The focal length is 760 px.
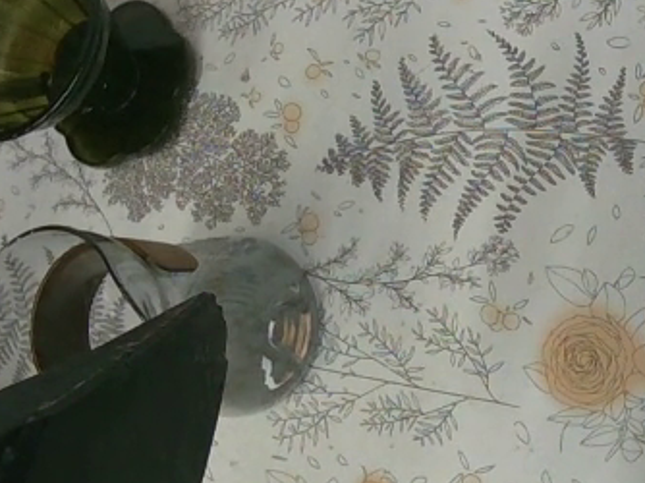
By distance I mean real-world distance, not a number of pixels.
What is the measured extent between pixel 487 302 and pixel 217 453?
0.162 meters

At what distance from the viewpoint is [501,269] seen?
1.129ft

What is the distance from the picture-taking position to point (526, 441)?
331 mm

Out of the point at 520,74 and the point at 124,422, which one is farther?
the point at 520,74

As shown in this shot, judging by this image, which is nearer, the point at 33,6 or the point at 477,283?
the point at 477,283

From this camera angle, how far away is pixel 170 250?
32.9 centimetres

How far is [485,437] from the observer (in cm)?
34.0

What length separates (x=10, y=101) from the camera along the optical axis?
42.0 centimetres

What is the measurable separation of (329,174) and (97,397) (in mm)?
297

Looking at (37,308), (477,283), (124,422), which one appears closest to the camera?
(124,422)

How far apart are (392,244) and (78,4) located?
0.681 feet

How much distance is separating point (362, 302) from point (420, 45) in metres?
0.131

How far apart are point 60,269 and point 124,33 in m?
0.186

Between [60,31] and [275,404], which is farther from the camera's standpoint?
[60,31]

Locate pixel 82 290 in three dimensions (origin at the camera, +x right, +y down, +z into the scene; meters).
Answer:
(-0.094, 0.019, 0.319)

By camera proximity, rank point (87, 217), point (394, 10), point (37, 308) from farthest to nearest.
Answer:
point (87, 217)
point (394, 10)
point (37, 308)

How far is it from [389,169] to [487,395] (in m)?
0.119

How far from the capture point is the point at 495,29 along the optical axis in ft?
1.172

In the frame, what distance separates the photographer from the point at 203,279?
0.324 m

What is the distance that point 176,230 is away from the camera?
43.0cm

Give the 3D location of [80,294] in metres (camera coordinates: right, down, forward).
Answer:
(-0.095, 0.021, 0.320)

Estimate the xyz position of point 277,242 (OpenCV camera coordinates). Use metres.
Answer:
(-0.022, 0.000, 0.400)

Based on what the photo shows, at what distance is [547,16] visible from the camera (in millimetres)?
346
